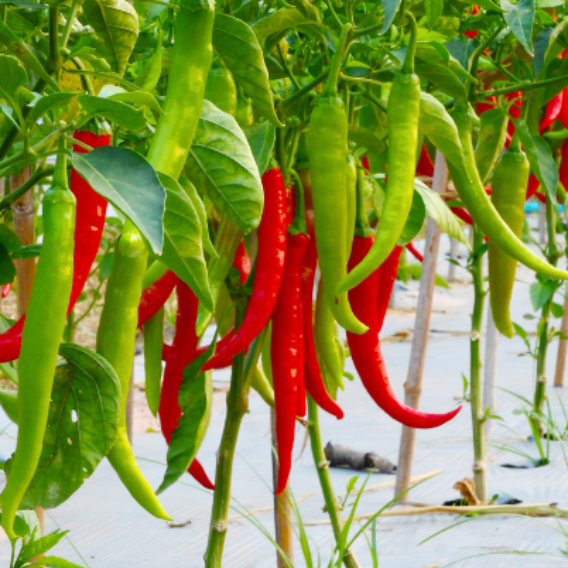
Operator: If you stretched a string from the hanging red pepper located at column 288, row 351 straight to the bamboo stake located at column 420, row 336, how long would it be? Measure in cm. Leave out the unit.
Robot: 45.4
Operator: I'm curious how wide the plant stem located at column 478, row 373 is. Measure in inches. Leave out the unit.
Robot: 0.4
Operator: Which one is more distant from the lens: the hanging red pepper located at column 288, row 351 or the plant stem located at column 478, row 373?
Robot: plant stem
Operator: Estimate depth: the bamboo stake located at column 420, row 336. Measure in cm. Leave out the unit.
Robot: 121.6
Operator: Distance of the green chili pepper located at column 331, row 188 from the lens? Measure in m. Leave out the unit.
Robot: 0.710
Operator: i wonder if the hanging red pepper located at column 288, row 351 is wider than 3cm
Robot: nope
